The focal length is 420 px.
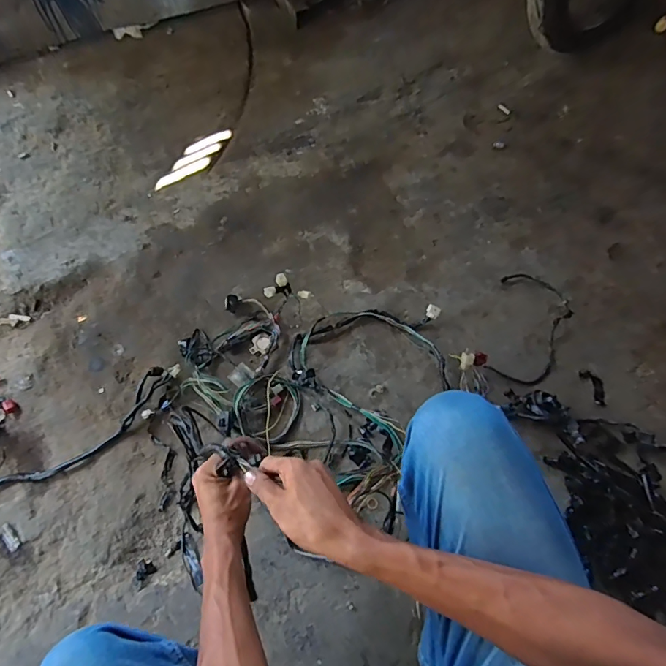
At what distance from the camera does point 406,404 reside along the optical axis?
0.839 meters

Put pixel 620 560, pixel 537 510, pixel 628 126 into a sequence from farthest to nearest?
1. pixel 628 126
2. pixel 620 560
3. pixel 537 510

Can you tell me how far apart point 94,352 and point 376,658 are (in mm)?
808

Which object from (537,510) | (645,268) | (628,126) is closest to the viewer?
(537,510)

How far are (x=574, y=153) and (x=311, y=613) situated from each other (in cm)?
123.5

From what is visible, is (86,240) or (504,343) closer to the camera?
(504,343)

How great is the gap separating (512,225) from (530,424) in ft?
1.641

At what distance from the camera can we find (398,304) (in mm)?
962

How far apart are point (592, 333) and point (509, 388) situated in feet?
0.807

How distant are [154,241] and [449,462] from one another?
0.907 m

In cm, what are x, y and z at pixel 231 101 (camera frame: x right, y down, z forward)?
(-30.1, -67.1, 126.9)

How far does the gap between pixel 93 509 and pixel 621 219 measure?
4.239 feet

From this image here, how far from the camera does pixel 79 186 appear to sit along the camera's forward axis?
3.646 feet

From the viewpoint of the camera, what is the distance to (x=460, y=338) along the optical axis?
90.7cm

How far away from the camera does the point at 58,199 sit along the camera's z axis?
3.586ft

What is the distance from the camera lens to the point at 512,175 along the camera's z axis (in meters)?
1.130

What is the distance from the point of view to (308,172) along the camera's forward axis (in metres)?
1.153

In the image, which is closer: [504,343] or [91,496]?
[91,496]

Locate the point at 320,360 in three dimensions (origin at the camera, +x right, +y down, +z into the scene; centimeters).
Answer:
(-2.8, 6.0, 88.5)

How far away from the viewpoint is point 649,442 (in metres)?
0.776

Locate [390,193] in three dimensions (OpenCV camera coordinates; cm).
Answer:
(14.3, -35.6, 113.1)

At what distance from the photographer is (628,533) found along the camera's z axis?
70.8cm

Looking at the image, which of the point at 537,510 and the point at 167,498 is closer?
the point at 537,510
